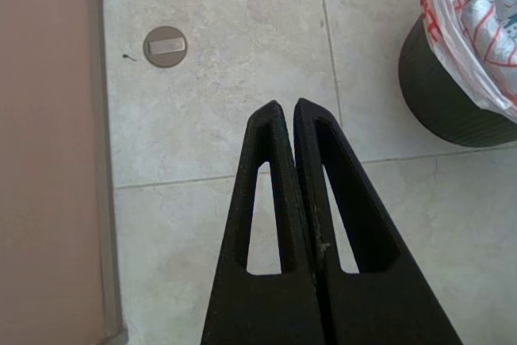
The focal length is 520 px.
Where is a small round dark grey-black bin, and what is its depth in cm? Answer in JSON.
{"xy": [466, 124], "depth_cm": 57.8}
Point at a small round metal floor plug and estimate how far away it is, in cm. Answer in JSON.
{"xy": [163, 41], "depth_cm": 70.4}
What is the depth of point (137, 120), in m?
0.676
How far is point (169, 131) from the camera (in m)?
0.673
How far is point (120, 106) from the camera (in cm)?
67.9
